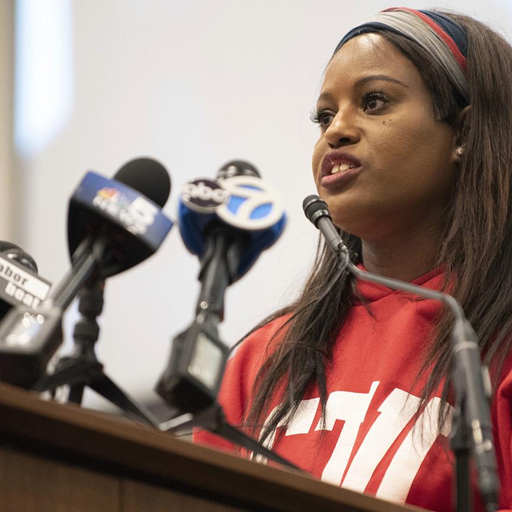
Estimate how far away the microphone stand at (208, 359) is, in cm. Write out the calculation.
Edge pixels: (220, 229), (286, 467)
Physical span across the view ~ 16.6 cm
Span in the image = sqrt((286 - 220)**2 + (467 - 229)**2) = 247 px
Focal length ~ 4630 px
Depth = focal length * physical span / span in the image = 4630 * 16.6 / 247 = 311.2 cm
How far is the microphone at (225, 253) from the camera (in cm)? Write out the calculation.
Edge pixels: (252, 165), (158, 396)
Physical span across the view ~ 16.9 cm
Span in the image = sqrt((252 - 158)**2 + (396 - 165)**2) = 249 px
Depth = focal length * physical span / span in the image = 4630 * 16.9 / 249 = 314.2 cm
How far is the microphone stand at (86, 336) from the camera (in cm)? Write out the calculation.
Edge pixels: (94, 267), (152, 426)
Physical span across the view ~ 11.5 cm
Span in the image = sqrt((152 - 94)**2 + (426 - 267)**2) = 169 px
Depth = focal length * physical span / span in the image = 4630 * 11.5 / 169 = 315.1 cm
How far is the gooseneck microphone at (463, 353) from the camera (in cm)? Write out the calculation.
Edge pixels: (309, 194), (472, 511)
Physical span across the view ~ 24.2 cm
Span in the image = sqrt((472 - 309)**2 + (511 - 194)**2) = 356 px
Depth = focal length * physical span / span in the image = 4630 * 24.2 / 356 = 314.7 cm
